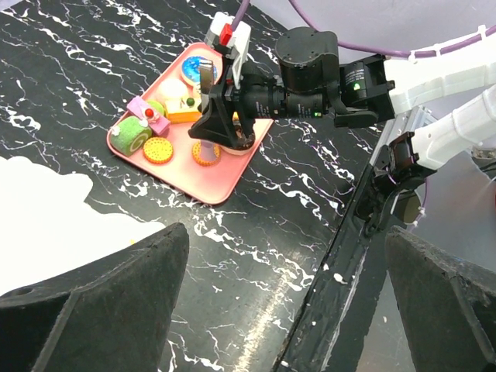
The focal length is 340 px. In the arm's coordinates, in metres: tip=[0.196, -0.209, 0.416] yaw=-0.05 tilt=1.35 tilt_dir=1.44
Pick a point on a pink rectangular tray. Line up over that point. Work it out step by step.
Pink rectangular tray: at (206, 182)
Where the gripper would land: (189, 315)
Error right in the image: about 0.000 m
Error up in the image: about 0.213 m
Image right, in the arm's axes = (cos(yaw), sin(yaw)) = (cos(-0.05), sin(-0.05)) = (0.999, -0.050)
Image up, in the arm's axes = (-sin(yaw), cos(yaw)) = (0.050, 0.999)
Move = error right * image right + error up * image up = 0.000 * (0.999, -0.050) + 0.213 * (0.050, 0.999) = (0.011, 0.213) m
New position = tip + move = (0.196, -0.209) + (0.011, 0.213) = (0.207, 0.004) m
Distance to move = sqrt(0.011^2 + 0.213^2) = 0.213 m
Already lined up (within 0.02 m)? 0.213 >= 0.02, so no
